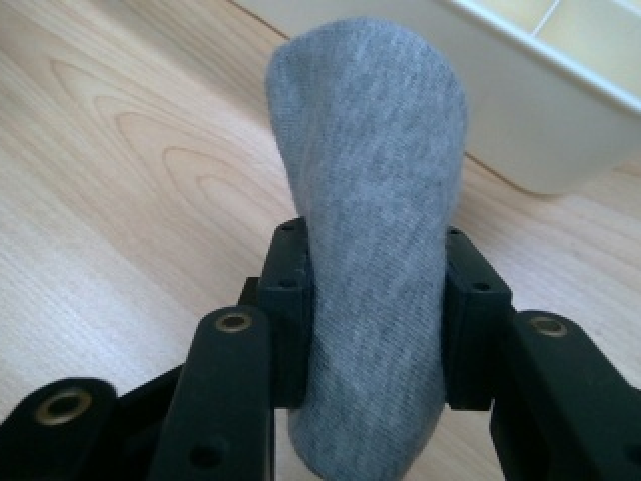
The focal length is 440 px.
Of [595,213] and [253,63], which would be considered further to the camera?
[253,63]

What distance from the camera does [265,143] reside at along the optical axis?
0.200m

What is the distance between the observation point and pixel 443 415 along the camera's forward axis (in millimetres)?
169

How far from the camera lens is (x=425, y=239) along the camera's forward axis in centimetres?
7.6

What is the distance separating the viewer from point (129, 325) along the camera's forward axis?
179 millimetres

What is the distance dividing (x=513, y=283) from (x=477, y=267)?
0.375 ft

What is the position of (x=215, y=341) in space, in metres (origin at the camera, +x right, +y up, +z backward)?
(-0.016, -0.015, -0.066)

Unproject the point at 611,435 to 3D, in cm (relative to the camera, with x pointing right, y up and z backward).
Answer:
(3.3, -2.2, -4.8)

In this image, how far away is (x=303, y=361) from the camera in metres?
0.078

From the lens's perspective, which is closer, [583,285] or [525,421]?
[525,421]

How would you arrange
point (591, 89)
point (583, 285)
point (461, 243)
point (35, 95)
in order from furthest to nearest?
point (35, 95) → point (583, 285) → point (591, 89) → point (461, 243)

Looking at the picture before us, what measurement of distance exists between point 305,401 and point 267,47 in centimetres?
18.4

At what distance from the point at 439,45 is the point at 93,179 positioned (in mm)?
155

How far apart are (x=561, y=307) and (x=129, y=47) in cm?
23.2

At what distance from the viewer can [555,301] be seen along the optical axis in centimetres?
18.0

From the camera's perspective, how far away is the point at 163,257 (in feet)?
0.611

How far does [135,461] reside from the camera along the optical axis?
6.1 cm

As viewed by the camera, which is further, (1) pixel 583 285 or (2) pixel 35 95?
(2) pixel 35 95

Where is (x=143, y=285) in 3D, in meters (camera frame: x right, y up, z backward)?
(-0.074, -0.019, -0.183)

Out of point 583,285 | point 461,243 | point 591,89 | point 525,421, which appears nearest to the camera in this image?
point 525,421

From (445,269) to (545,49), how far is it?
83mm

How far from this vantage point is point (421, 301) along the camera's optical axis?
0.251 feet

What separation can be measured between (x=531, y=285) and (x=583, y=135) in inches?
2.71
